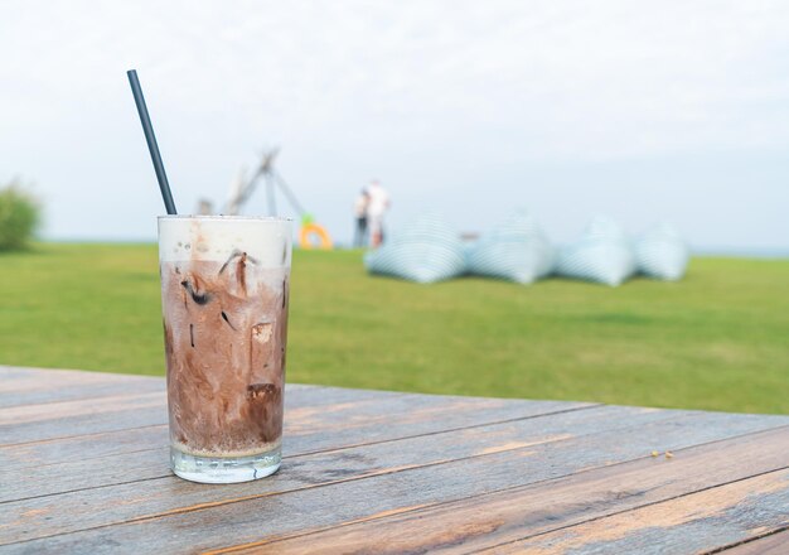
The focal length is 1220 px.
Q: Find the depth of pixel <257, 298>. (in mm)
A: 653 millimeters
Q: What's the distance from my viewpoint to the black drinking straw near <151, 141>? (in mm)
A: 711 millimeters
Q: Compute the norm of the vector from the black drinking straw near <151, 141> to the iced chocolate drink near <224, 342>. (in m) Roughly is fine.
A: 0.14 meters
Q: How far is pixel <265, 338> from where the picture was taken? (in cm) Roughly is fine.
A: 66 centimeters
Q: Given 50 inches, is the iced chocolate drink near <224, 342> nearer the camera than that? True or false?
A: true
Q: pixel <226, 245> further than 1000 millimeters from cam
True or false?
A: false
